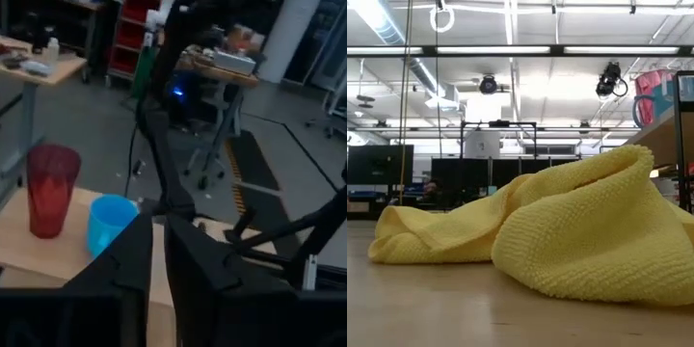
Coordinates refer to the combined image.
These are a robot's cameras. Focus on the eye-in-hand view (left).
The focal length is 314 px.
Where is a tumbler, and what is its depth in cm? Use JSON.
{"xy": [53, 188], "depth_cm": 51.5}
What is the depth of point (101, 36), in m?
4.42
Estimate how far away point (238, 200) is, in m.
2.73
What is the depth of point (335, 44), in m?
5.17
